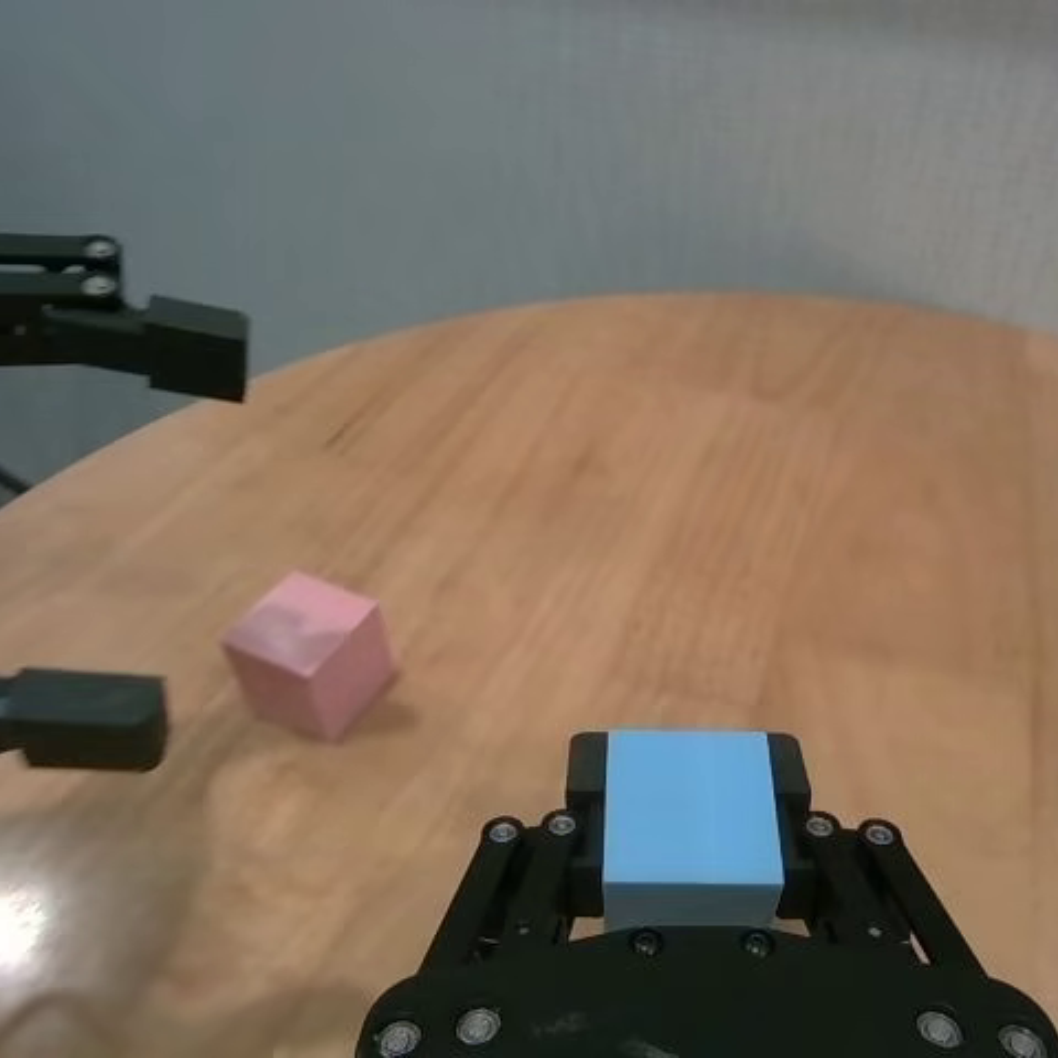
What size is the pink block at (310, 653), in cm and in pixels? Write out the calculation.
True size ≈ 4.5 cm
Edges: (258, 714), (360, 598)
Size in pixels = √((360 − 258)² + (714 − 598)²) = 154 px
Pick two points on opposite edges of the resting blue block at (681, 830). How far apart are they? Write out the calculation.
True size ≈ 2.7 cm
Edges: (607, 830), (776, 830)
Size in pixels = 776 − 607 = 169 px
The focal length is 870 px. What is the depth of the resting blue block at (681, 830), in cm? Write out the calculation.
Distance = focal length × true size / size in pixels = 870 × 2.7 / 169 = 13.9 cm
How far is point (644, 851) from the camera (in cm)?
13.5
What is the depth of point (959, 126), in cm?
39.5
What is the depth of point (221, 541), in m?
0.31
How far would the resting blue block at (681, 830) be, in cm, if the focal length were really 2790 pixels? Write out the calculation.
Distance = focal length × true size / size in pixels = 2790 × 2.7 / 169 = 44.6 cm
